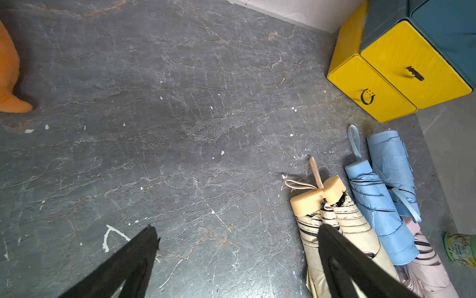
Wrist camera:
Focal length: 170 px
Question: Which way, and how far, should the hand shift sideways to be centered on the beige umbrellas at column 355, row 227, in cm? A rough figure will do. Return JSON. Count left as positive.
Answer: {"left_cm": -18}

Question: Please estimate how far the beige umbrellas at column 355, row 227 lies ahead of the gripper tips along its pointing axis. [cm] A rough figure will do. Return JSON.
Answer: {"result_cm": 11}

